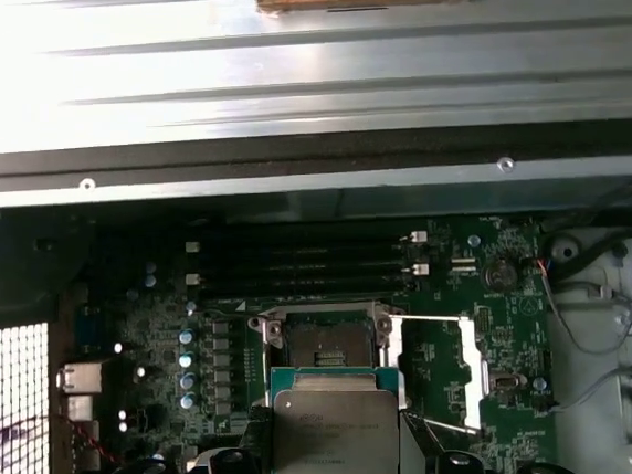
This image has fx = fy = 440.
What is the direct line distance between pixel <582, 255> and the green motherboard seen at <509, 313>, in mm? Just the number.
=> 69
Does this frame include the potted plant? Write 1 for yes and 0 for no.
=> 0
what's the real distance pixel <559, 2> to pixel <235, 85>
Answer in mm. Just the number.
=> 245
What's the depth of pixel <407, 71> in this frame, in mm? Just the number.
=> 322
